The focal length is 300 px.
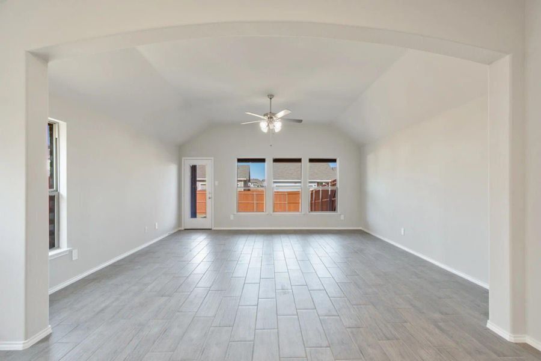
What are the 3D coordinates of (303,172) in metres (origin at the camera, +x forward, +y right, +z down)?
(8.27, 0.90, -0.22)

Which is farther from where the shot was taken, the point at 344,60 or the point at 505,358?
the point at 344,60

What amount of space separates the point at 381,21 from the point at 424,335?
8.20ft

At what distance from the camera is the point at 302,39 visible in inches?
133

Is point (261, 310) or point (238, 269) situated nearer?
point (261, 310)

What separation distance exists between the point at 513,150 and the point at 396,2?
1.46 m

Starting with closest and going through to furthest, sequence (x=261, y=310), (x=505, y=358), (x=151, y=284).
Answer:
(x=505, y=358)
(x=261, y=310)
(x=151, y=284)

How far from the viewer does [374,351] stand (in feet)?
7.29

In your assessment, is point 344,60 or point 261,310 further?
point 344,60

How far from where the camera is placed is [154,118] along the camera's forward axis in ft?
18.6

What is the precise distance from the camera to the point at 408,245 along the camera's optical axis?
18.2ft

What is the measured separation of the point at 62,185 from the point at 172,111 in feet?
8.74

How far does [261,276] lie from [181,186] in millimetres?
4865

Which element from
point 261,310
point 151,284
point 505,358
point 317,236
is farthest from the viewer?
point 317,236

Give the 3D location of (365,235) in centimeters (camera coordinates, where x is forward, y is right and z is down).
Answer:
(725, 230, 133)

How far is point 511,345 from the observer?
2.30m

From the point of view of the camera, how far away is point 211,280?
12.7 ft

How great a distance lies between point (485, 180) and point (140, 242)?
5657mm

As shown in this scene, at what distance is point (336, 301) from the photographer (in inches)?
125

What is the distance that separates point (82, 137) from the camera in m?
4.00

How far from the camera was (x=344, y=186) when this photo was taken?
8.26 m

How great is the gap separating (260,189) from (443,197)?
490 cm

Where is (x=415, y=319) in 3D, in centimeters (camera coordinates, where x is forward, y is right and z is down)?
(274, 132, 126)
